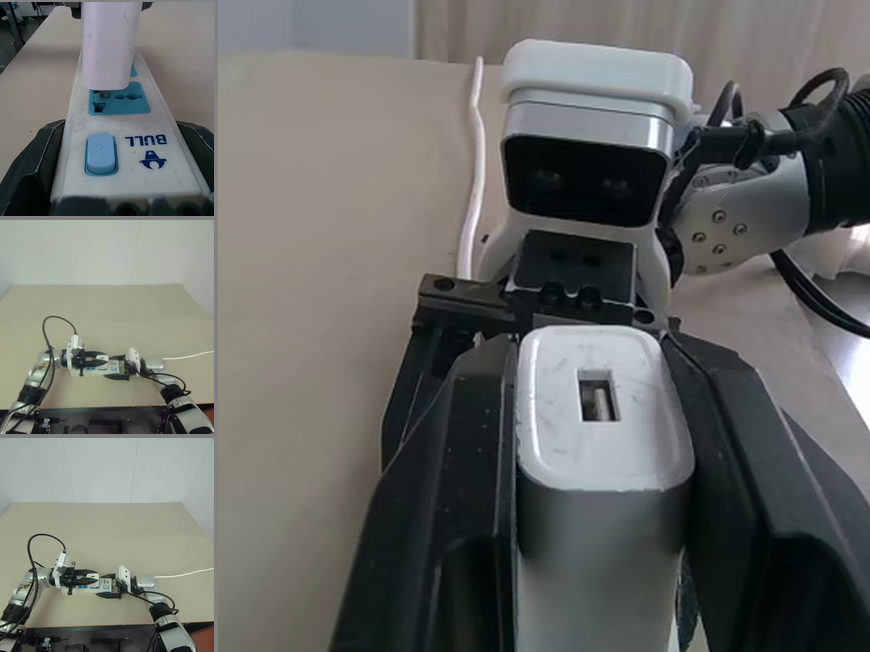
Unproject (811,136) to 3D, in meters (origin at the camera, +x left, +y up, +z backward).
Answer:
(-0.102, 0.073, -0.244)

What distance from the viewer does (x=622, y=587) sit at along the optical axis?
3.24 inches

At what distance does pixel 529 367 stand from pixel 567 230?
10.2cm

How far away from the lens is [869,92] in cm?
26.1

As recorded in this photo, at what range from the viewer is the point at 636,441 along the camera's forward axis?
78 mm

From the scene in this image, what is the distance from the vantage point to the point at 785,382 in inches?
10.41

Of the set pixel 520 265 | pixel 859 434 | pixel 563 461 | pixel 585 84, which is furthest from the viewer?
pixel 859 434

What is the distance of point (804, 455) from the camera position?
7.0 centimetres

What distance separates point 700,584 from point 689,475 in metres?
0.01

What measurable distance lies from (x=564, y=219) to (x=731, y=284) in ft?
0.55

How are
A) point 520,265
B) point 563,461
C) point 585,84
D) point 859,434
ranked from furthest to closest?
point 859,434 → point 520,265 → point 585,84 → point 563,461

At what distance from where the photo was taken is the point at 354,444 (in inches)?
8.24

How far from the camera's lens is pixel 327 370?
236mm

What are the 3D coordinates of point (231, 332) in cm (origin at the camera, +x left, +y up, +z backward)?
(12.4, -0.3, -25.0)

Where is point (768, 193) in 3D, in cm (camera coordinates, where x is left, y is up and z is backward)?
(-8.9, 5.3, -25.3)

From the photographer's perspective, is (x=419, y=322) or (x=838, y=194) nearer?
(x=419, y=322)

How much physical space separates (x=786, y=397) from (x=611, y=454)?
201 mm

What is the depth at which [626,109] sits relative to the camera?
0.15 m

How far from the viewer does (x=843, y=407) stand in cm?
25.5

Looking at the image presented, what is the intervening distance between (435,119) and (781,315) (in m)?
0.31

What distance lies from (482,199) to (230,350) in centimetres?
17.6

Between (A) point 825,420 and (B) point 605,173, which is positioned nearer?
(B) point 605,173

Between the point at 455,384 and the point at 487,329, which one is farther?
the point at 487,329
